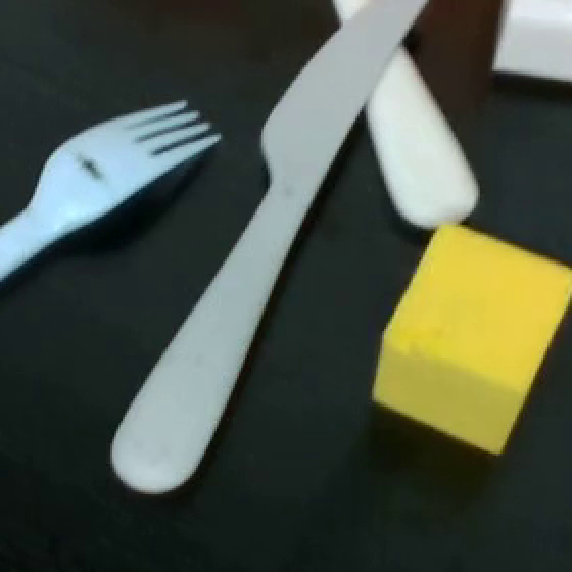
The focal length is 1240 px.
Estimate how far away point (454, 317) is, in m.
0.279
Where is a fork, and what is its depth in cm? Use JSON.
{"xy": [107, 164], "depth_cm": 32.8}
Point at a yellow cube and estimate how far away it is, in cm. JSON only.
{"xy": [485, 307], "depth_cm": 28.0}
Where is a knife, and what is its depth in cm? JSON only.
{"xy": [170, 421], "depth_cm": 30.3}
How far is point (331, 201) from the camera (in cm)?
33.5
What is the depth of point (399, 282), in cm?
32.4
